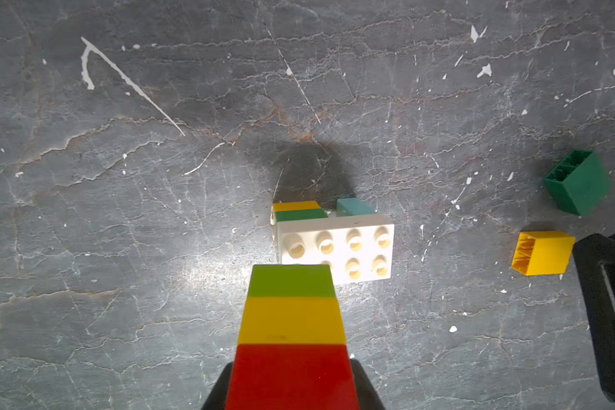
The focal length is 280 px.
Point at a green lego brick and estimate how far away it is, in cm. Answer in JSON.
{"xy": [274, 279], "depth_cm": 9.9}
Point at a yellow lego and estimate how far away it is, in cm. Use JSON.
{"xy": [542, 253], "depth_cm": 23.5}
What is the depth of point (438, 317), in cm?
25.7
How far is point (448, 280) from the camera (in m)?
0.247
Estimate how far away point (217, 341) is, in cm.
22.9
